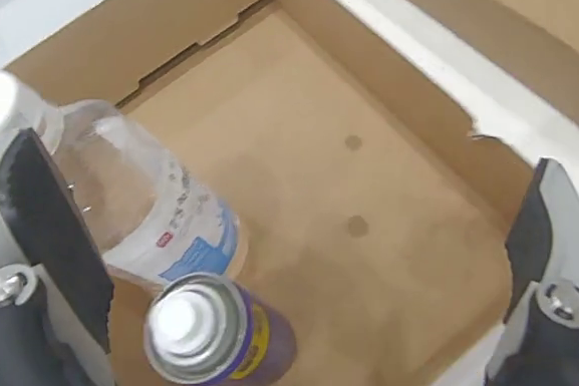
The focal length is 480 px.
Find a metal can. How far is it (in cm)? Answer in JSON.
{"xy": [208, 334], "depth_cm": 18.1}
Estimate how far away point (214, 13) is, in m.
0.376
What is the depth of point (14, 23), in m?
1.837
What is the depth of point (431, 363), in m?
0.251
